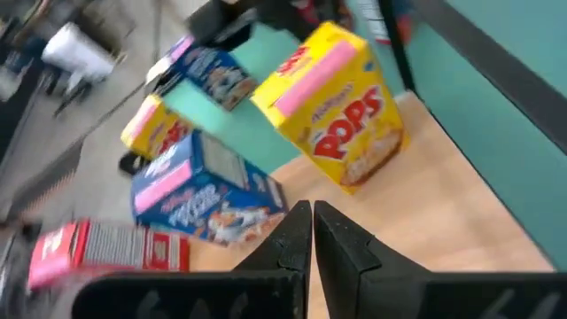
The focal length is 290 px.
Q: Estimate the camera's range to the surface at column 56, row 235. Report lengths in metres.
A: 0.251
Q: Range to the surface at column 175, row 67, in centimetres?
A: 40.1
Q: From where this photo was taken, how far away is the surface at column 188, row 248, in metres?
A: 0.331
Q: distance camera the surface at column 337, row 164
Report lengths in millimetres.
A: 223
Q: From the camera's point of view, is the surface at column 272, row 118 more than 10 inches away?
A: no
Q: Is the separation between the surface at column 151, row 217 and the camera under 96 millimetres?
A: no
